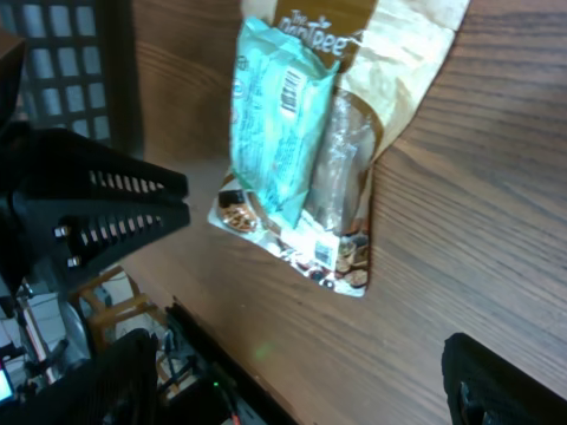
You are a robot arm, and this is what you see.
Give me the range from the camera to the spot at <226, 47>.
12.9 in.
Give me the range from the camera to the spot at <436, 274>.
9.8 in.
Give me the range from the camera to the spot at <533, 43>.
6.7 in.
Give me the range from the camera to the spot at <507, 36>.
6.9 in.
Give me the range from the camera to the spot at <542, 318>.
8.1 in.
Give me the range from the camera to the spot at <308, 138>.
9.4 in.
